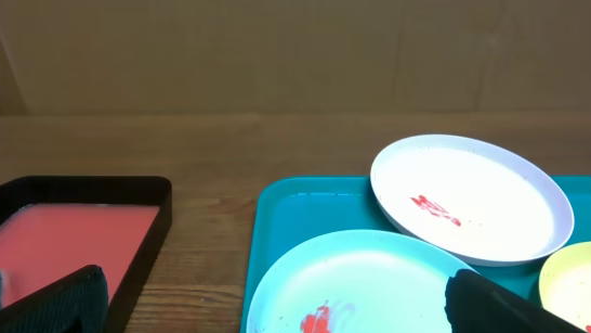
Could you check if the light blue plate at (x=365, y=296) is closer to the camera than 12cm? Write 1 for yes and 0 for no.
0
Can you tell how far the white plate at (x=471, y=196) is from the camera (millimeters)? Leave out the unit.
386
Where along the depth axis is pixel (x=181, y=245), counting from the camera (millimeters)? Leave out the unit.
340
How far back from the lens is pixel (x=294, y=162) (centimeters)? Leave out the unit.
47.2
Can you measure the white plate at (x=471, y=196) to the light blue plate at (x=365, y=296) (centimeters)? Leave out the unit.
18.1
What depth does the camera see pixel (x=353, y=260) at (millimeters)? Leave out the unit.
312
